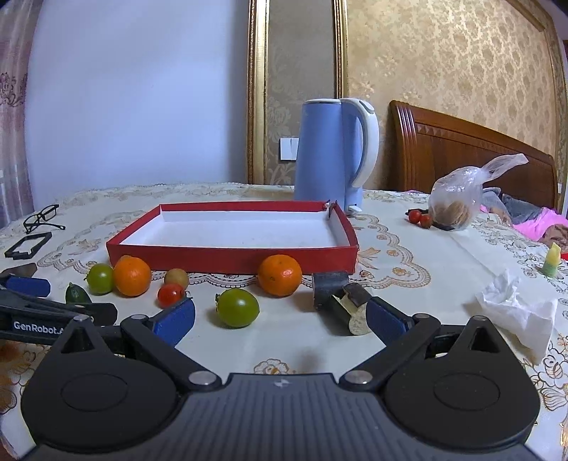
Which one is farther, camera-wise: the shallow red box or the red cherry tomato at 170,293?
shallow red box
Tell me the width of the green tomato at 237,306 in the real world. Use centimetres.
3
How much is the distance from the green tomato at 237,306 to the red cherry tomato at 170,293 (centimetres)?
7
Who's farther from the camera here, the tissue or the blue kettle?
blue kettle
